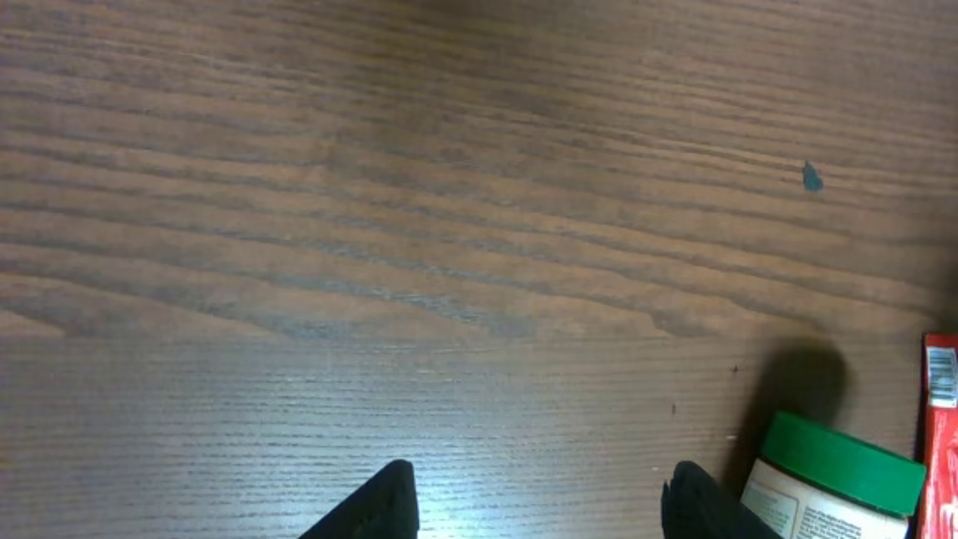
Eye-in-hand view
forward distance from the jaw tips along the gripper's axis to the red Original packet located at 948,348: 19.3 cm
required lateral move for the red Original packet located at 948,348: right
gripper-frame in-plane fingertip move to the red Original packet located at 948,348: 23.7 cm right and 8.8 cm down
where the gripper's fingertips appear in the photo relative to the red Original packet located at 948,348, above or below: below
